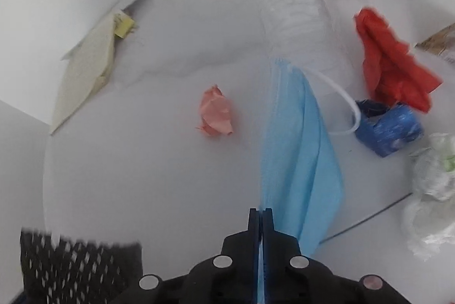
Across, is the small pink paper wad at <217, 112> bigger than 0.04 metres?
No.
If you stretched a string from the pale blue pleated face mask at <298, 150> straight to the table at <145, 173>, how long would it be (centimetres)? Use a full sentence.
The actual distance between the pale blue pleated face mask at <298, 150> and the table at <145, 173> is close to 18.6 centimetres.
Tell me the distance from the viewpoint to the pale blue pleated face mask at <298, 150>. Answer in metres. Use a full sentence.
Seen from the camera, the pale blue pleated face mask at <298, 150> lies at a depth of 0.138 metres.
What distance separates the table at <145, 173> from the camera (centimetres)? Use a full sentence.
In camera coordinates, the table at <145, 173> has a depth of 24.4 centimetres.
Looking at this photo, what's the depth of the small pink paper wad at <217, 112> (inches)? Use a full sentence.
The small pink paper wad at <217, 112> sits 8.0 inches from the camera.
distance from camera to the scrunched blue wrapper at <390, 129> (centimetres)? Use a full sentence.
Seen from the camera, the scrunched blue wrapper at <390, 129> lies at a depth of 13.6 centimetres.
